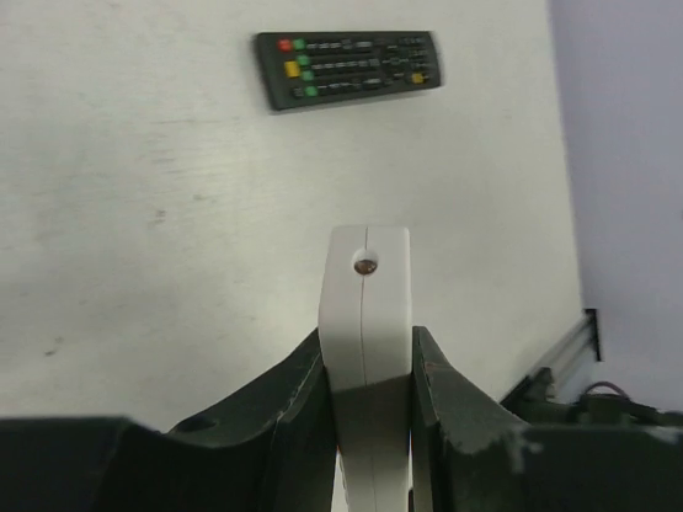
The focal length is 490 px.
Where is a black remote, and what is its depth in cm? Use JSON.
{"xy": [310, 69], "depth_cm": 31.8}
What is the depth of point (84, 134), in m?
0.23
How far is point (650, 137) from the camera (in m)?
0.67
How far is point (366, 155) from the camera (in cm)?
38.3
